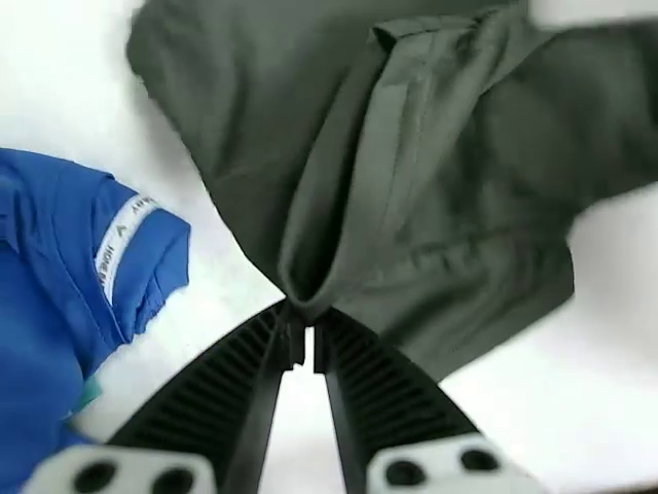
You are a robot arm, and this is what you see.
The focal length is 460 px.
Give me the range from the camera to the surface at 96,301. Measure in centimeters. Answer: ~23.0 centimeters
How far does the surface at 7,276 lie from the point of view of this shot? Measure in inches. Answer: ~8.2 inches
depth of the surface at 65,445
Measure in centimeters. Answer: ~25.3 centimeters
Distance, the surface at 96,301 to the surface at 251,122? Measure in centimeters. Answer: ~11.7 centimeters
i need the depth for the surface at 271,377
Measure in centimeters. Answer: ~11.0 centimeters
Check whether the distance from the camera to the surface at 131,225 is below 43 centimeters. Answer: yep
